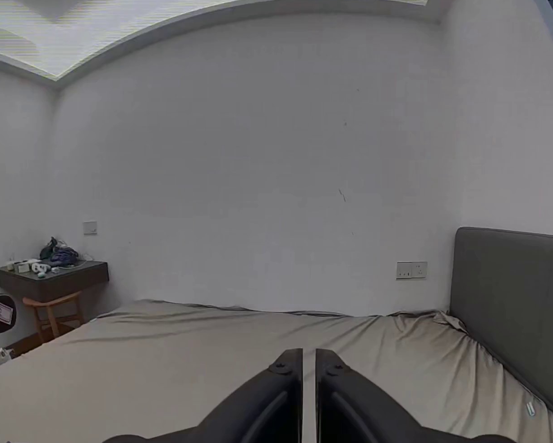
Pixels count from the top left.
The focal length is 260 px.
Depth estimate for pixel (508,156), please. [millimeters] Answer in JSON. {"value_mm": 750}
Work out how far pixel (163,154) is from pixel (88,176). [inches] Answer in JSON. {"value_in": 30.0}
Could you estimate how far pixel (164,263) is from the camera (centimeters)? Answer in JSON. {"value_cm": 152.0}
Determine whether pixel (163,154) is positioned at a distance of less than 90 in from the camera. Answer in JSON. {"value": true}
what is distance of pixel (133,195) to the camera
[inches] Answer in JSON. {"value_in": 61.4}
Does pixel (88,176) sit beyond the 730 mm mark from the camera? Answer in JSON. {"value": true}
